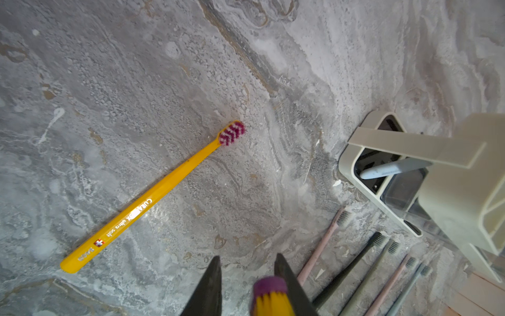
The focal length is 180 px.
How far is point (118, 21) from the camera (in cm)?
11.6
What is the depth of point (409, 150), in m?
0.152
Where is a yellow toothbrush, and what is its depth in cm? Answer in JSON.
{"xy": [153, 197], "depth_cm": 14.5}
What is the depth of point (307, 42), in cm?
16.0
